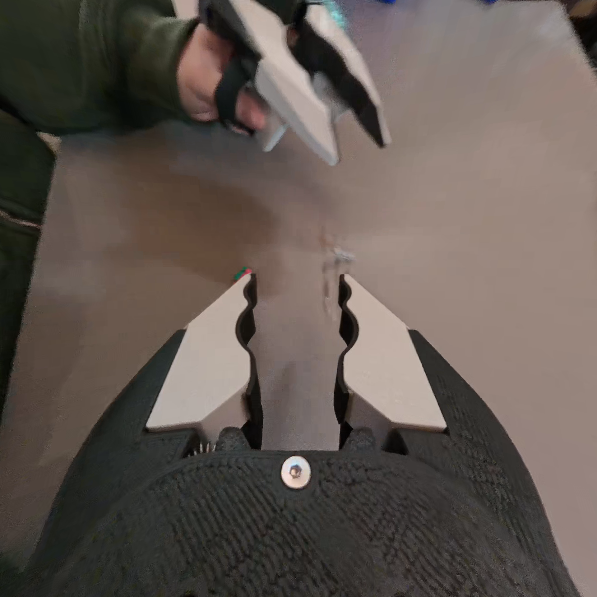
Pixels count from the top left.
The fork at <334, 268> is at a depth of 8.6in.
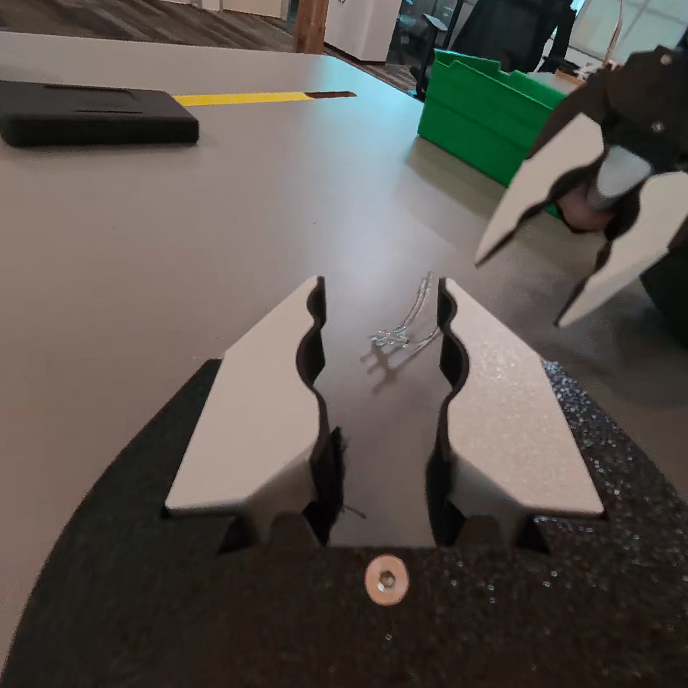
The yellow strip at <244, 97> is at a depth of 17.5in.
